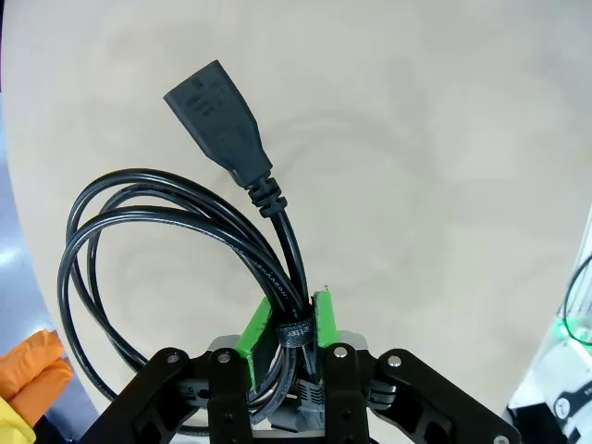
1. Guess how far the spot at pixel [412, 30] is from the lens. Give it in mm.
197 mm
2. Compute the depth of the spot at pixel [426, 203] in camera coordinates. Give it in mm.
244 mm
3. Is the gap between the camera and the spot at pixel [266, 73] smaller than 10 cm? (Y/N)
N
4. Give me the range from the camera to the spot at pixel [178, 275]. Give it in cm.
28.9 cm
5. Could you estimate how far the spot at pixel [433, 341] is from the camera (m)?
0.295 m
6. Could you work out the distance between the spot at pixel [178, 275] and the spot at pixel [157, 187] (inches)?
6.9 in
